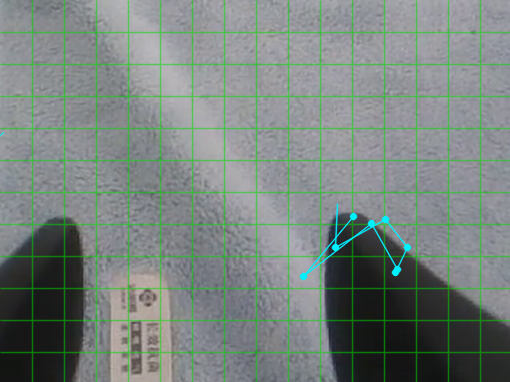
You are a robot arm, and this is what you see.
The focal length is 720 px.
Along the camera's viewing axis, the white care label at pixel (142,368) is 25 cm out.
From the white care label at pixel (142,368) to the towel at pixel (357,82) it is 13 cm.
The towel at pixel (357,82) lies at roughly 27 cm from the camera.
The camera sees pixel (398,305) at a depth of 9 cm.
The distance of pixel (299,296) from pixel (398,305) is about 17 cm.
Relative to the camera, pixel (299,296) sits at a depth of 26 cm.
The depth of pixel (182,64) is 26 cm.
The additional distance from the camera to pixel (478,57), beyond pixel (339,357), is 16 cm.
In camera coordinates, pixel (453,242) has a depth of 27 cm.
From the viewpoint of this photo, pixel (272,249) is 26 cm away.
